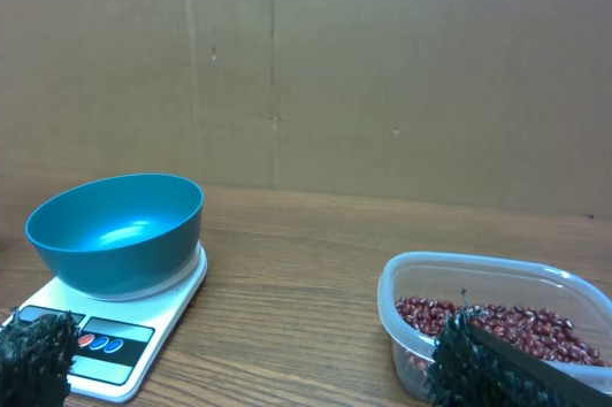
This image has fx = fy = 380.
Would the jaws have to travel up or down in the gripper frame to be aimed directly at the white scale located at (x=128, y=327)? down
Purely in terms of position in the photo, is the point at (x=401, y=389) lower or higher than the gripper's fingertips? lower
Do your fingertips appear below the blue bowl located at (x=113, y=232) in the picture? yes
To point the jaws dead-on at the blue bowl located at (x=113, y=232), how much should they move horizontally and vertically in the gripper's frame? left 17.2 cm, down 14.5 cm
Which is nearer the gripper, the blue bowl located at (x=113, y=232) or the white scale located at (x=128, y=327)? the white scale
